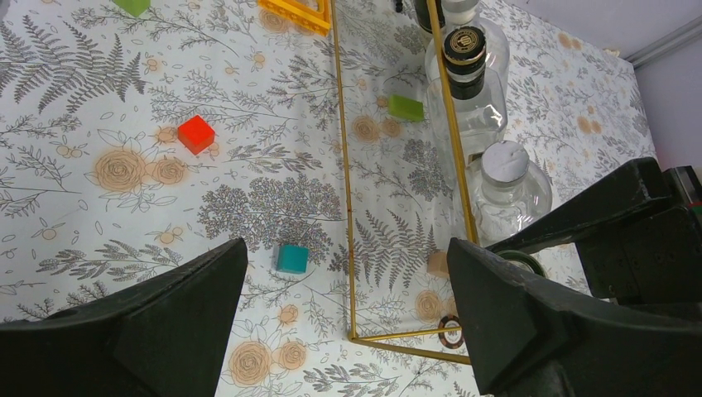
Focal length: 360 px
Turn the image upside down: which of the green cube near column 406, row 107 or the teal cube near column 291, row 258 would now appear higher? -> the teal cube
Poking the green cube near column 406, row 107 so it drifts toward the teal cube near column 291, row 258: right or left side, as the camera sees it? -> right
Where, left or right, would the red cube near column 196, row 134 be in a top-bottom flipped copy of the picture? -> left
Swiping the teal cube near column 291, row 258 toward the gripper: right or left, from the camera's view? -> right
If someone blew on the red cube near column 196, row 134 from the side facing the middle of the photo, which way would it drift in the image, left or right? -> left
